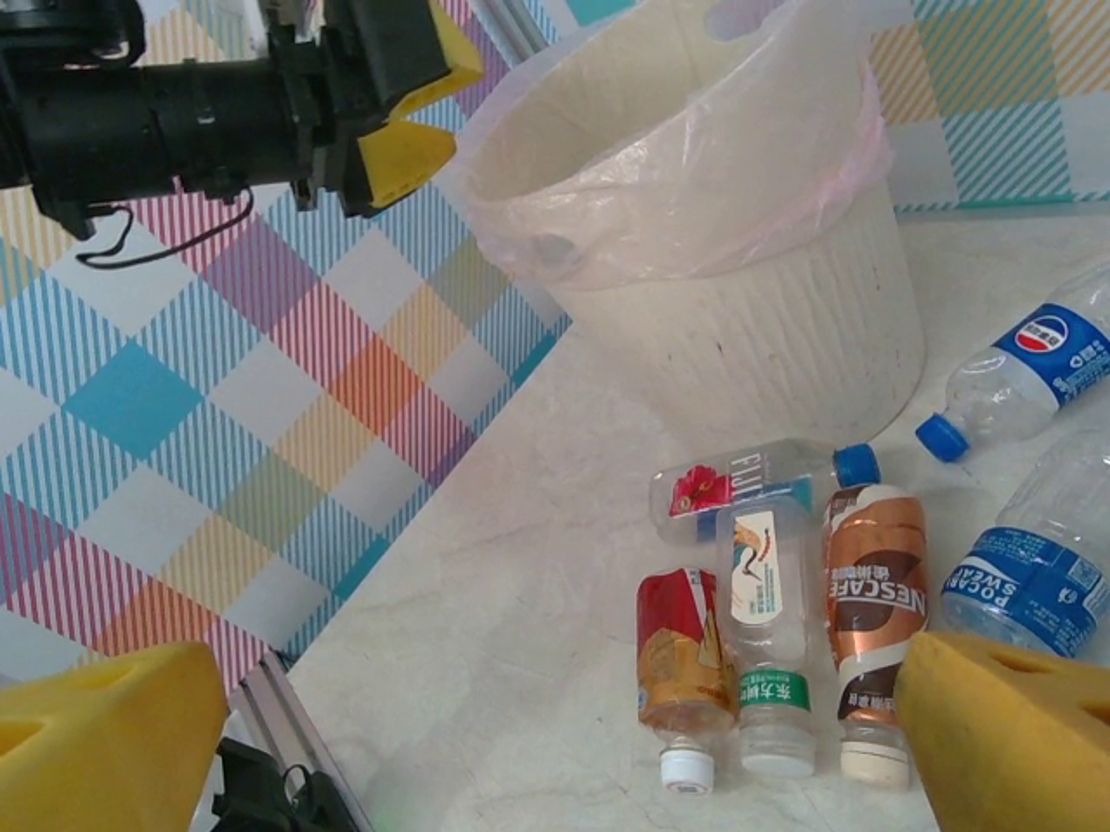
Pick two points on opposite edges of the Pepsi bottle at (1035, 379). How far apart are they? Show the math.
Physical span ≈ 5.4 cm
Edges: (1002, 337), (1058, 407)
Apparent span = √((1058 − 1002)² + (407 − 337)²) = 90 px
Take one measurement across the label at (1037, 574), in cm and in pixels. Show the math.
Physical span ≈ 4.4 cm
Edges: (1013, 620), (1054, 543)
Apparent span = √((1054 − 1013)² + (620 − 543)²) = 87 px
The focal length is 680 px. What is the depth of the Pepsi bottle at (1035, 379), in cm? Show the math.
Depth = focal length × physical span ÷ apparent span = 680 × 5.4 ÷ 90 = 40.8 cm
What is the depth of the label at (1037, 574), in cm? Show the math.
Depth = focal length × physical span ÷ apparent span = 680 × 4.4 ÷ 87 = 34.4 cm
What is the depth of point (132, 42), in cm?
29.7
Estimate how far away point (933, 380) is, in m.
0.510
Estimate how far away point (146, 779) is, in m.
0.077
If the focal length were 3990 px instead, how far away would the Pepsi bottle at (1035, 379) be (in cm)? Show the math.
Depth = focal length × physical span ÷ apparent span = 3990 × 5.4 ÷ 90 = 239.4 cm
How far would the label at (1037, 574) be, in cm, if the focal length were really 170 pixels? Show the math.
Depth = focal length × physical span ÷ apparent span = 170 × 4.4 ÷ 87 = 8.6 cm
